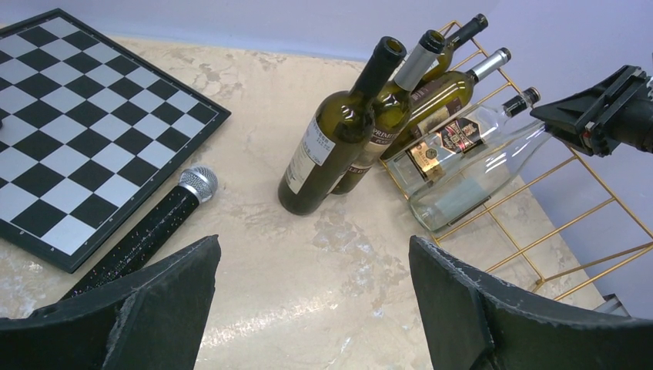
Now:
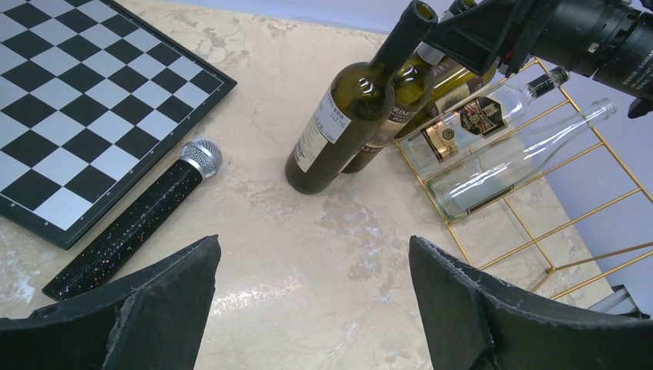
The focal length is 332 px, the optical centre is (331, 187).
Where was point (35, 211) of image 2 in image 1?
[42, 238]
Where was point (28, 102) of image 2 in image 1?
[38, 137]
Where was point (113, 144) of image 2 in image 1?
[115, 173]
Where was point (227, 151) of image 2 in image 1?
[222, 177]
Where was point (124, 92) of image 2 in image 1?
[126, 126]
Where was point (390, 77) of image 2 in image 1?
[368, 104]
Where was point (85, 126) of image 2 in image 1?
[90, 158]
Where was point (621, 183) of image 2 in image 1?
[601, 194]
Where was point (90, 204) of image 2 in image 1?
[94, 230]
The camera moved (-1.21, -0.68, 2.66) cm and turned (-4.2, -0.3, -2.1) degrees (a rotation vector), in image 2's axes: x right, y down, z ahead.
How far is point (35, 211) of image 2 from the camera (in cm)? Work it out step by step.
Same point in image 1: (42, 238)
Lens distortion: small
With the camera's turn undone = (42, 238) rotated by (4.2, 0.3, 2.1) degrees = (46, 203)
Shift in x = 46 - 35 = 11 px
Pixels from centre = 46 - 331 = -285 px
Depth = (focal length · move right - pixels from centre · move ahead) / shift = (332 · (-1.21) - (-285) · 2.66) / 11 = (-401.72 - (-758.1)) / 11 = 356.38 / 11 = 32.4 cm
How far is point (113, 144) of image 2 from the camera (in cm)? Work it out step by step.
Same point in image 1: (115, 173)
Lens distortion: small
With the camera's turn undone = (115, 173) rotated by (4.2, 0.3, 2.1) degrees = (117, 141)
Shift in x = 117 - 113 = 4 px, too small to triangulate
Depth ≈ 39.1 cm
